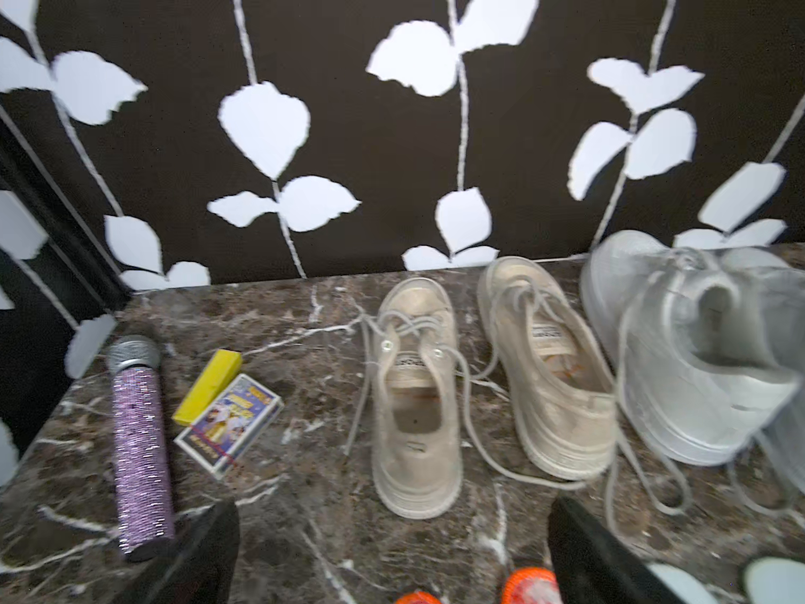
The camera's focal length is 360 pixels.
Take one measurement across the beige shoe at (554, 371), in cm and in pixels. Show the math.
Real span ≈ 23.8 cm
Opposite edges: (518, 257), (588, 478)
Span in pixels = sqrt((588 - 518)^2 + (478 - 257)^2) = 232 px
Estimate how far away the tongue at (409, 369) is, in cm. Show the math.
Real span ≈ 3.4 cm
Opposite edges: (388, 369), (427, 369)
Span in pixels = 427 - 388 = 39 px
Distance from the camera = focal length * real span / span in pixels = 360 * 3.4 / 39 = 31.4 cm
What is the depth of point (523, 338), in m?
0.330
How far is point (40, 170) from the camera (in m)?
0.442
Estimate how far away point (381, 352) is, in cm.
32.5
